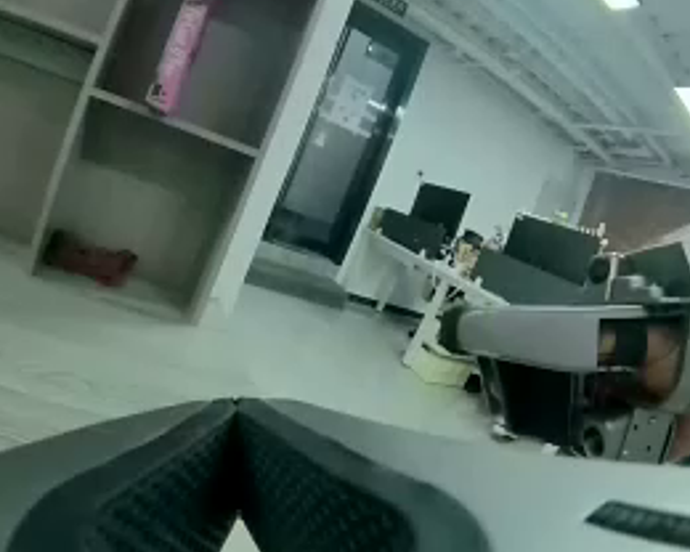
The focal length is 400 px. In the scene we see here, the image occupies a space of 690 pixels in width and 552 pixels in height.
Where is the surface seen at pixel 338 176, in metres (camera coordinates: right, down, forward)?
(-0.043, -0.896, 3.586)

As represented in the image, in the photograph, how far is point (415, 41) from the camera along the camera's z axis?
3394mm

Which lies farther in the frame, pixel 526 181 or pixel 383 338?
pixel 526 181

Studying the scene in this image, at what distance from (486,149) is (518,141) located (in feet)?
1.647

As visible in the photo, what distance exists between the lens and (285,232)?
358.9cm

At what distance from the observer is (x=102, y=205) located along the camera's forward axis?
0.574m

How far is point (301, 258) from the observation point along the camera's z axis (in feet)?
12.268

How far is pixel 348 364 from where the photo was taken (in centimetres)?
271.1

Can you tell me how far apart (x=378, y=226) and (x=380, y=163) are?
59.5 cm

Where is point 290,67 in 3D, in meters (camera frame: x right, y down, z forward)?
(-0.068, -0.294, 0.514)

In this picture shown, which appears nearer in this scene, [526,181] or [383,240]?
[383,240]

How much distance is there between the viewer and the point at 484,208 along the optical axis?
14.454 feet

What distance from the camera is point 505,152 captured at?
4.276 m

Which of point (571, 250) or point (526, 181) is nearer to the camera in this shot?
point (571, 250)

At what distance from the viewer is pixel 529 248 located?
8.351 feet

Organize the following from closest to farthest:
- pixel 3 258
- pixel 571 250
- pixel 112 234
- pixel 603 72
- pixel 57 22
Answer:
1. pixel 57 22
2. pixel 3 258
3. pixel 112 234
4. pixel 571 250
5. pixel 603 72

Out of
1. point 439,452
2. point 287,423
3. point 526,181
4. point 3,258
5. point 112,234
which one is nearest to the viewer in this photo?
point 439,452

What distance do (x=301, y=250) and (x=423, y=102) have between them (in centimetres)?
182.5

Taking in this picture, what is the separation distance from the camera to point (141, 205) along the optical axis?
60.6 centimetres

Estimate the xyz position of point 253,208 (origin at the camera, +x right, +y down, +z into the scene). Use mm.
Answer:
(-163, -120, 701)

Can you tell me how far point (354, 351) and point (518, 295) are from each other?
46.07 inches

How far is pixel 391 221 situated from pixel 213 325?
317.2cm

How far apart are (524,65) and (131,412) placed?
14.127 feet
